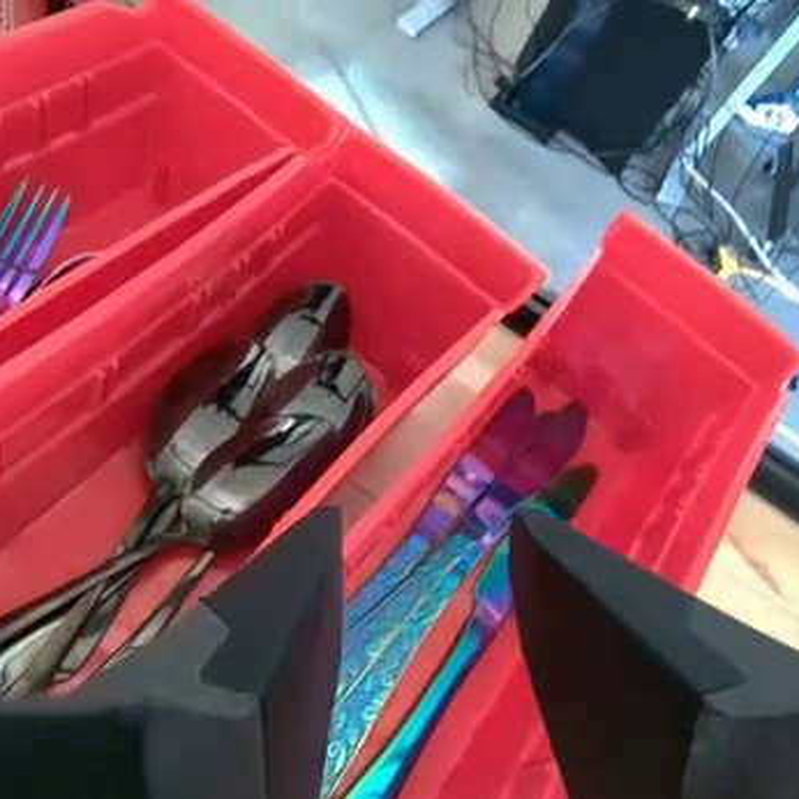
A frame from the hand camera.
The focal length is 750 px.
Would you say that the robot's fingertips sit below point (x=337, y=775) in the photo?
no
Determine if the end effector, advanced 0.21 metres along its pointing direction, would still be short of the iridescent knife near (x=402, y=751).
no
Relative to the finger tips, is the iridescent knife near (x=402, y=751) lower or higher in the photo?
lower
